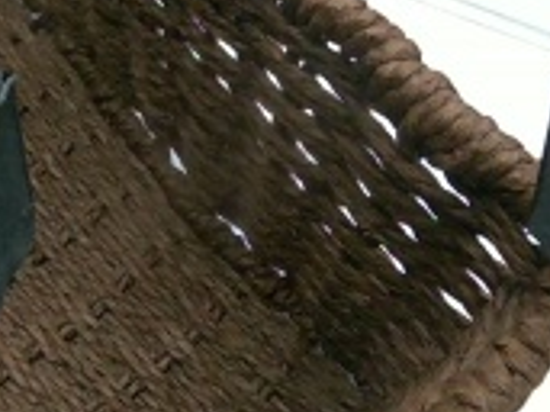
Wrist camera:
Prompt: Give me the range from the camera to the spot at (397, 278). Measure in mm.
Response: Around 155 mm.

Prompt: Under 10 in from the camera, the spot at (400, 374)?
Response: yes

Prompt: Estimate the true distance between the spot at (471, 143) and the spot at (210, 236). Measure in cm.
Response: I'd say 12.5 cm.

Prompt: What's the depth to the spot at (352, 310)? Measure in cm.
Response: Depth: 18.3 cm.

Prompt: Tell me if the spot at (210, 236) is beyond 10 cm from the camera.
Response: yes

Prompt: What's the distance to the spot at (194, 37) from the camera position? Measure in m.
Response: About 0.166 m from the camera.

